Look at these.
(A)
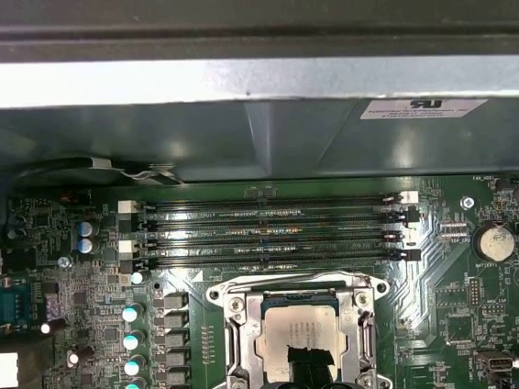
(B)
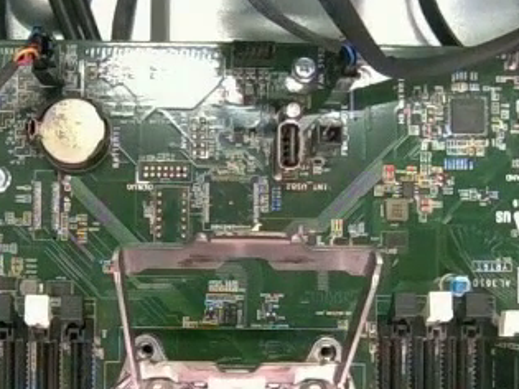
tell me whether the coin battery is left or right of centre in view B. left
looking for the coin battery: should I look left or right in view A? right
